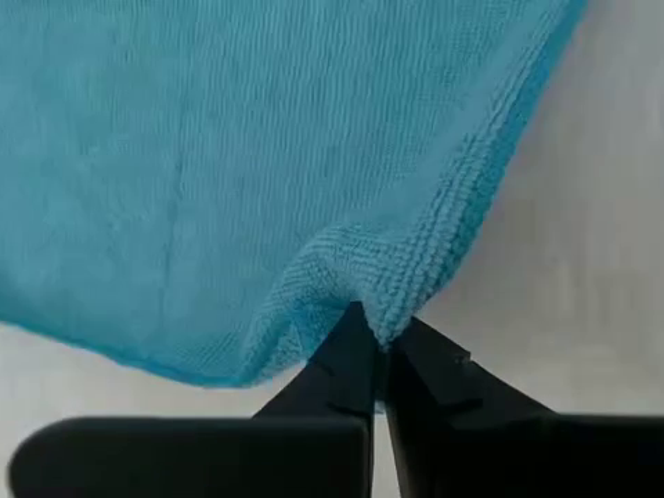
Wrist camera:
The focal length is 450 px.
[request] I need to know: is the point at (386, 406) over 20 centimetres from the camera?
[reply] no
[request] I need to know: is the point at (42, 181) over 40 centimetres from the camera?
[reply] no
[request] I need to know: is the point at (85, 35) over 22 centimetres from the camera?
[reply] no
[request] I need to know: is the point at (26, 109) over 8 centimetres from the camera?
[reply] yes
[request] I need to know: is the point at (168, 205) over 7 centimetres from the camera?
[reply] yes
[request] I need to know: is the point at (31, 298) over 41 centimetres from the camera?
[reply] no
